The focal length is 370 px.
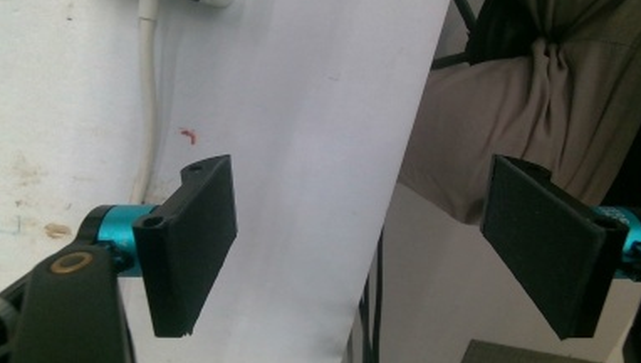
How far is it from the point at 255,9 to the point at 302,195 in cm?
12.5

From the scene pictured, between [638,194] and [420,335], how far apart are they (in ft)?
2.882

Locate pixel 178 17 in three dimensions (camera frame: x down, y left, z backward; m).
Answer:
(-0.099, 0.085, -0.218)

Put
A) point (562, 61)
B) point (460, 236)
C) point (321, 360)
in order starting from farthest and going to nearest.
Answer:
point (460, 236), point (562, 61), point (321, 360)

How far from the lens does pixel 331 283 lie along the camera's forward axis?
0.283 meters

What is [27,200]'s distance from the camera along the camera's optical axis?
0.241 meters

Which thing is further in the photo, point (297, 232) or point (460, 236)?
point (460, 236)

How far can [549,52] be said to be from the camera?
426mm

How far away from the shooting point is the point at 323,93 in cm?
24.0

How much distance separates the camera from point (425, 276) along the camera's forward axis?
1046 millimetres

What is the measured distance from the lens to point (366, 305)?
29.9cm

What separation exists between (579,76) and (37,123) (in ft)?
1.617

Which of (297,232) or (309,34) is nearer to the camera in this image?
(309,34)

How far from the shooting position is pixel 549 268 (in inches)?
3.20

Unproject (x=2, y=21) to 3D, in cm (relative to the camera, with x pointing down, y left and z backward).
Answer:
(-9.2, 18.2, -20.9)

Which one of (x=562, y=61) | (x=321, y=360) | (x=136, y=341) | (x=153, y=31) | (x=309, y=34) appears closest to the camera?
(x=153, y=31)

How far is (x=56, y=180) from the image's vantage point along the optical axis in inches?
9.42

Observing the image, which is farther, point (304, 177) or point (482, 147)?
point (482, 147)

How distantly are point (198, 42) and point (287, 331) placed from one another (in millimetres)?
222

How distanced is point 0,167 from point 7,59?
68 millimetres

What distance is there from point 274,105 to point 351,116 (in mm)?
52

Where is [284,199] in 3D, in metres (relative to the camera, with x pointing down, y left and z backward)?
(0.012, 0.025, -0.259)

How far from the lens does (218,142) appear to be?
0.796 ft
